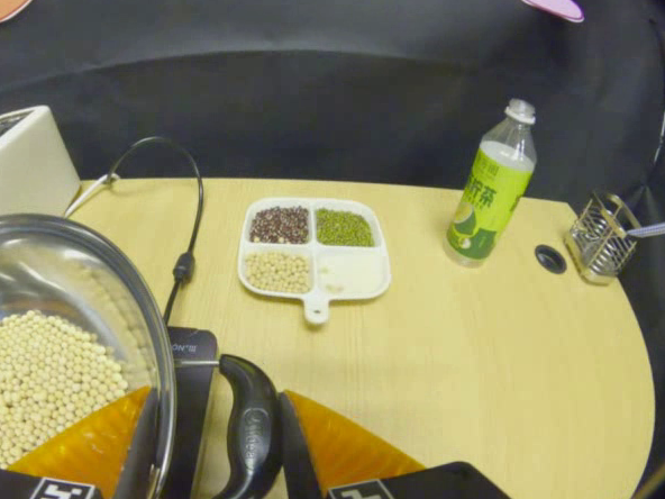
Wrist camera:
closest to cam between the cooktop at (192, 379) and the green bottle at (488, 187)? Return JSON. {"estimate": "cooktop"}
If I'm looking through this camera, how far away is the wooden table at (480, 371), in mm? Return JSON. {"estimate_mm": 321}
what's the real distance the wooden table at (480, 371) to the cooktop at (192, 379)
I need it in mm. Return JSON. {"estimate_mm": 268}
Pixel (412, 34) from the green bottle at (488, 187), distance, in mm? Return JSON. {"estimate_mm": 331}
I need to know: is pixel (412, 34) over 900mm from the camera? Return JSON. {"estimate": false}
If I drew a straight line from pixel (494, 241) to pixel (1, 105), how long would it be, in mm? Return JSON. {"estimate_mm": 827}
